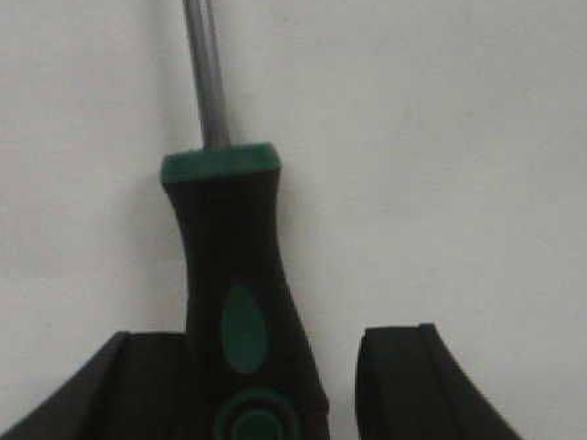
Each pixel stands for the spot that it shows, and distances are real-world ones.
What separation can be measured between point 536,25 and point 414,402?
10.0cm

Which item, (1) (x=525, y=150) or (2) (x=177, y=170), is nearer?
(2) (x=177, y=170)

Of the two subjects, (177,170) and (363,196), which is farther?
(363,196)

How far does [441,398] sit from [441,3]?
94 mm

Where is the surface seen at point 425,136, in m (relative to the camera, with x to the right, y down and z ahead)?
(0.030, -0.019, 0.147)

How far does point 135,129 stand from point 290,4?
0.142 feet

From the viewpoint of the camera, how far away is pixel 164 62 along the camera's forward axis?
13.9cm

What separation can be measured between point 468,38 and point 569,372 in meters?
0.081

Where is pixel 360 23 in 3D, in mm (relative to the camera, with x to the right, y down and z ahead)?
(15, -44, 144)

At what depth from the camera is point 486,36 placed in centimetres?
14.8

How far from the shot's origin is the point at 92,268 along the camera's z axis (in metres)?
0.142

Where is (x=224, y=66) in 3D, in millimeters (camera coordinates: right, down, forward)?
(-15, -33, 141)

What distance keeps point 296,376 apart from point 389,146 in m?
0.055

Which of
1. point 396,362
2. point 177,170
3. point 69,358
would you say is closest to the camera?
point 396,362

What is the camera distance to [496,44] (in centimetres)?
14.8

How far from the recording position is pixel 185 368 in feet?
0.337

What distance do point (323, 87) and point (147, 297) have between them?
61 mm

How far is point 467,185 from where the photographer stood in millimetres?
150

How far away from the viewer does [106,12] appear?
0.137 meters

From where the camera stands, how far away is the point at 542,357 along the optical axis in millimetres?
156

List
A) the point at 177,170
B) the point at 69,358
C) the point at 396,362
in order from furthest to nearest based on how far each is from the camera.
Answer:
1. the point at 69,358
2. the point at 177,170
3. the point at 396,362

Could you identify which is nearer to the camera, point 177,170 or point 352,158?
point 177,170

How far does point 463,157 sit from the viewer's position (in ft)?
0.489
